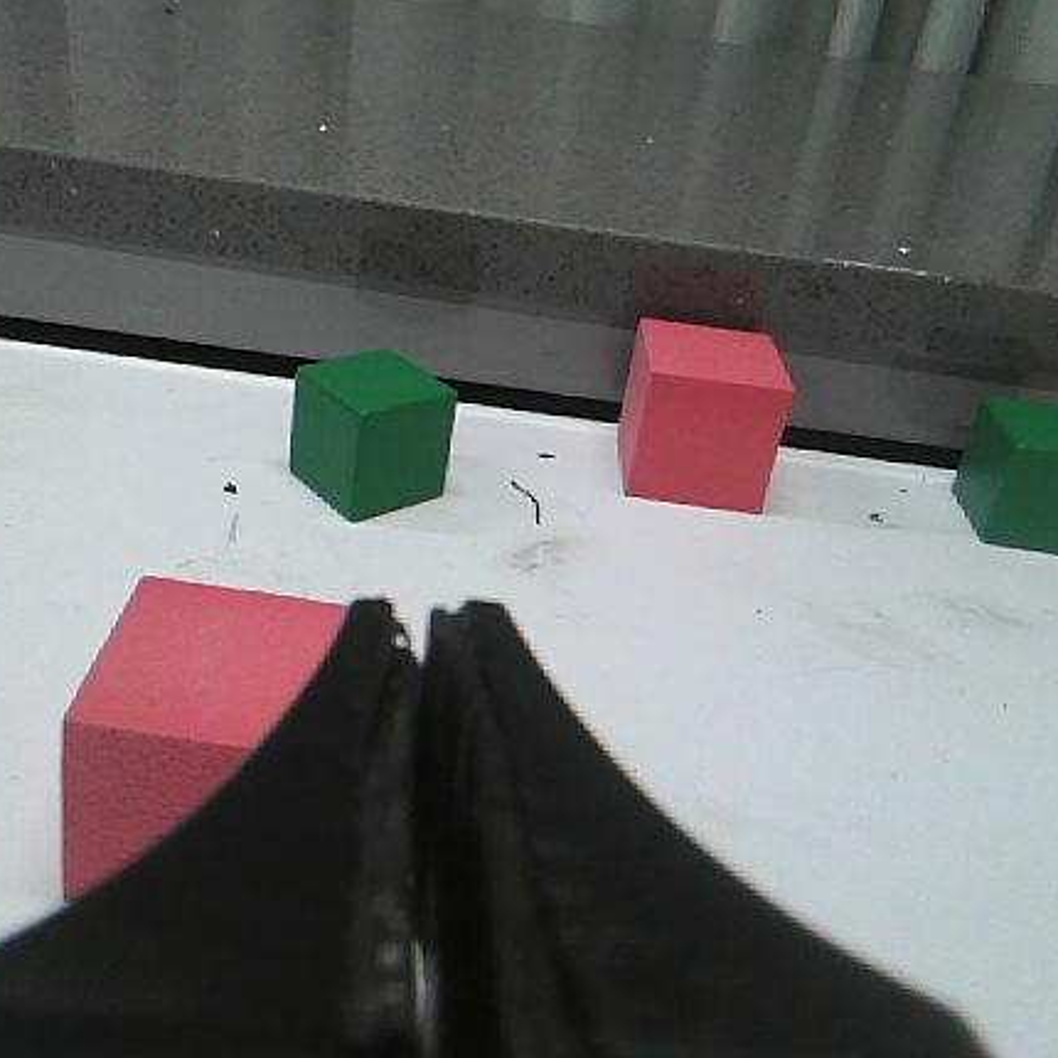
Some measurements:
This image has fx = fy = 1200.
What width must the gripper clear to close on the green cube near (x=370, y=434) in inches? Leave out the unit.
2.5

depth of the pink cube near (x=195, y=717)
[inches] Leave out the unit.
11.1

From this vantage point, how far off is the grey ledge in inches? Leave out the unit.
23.1

how far away is the green cube near (x=370, y=434) from the camera in this shot
[inches] Leave out the unit.
18.2

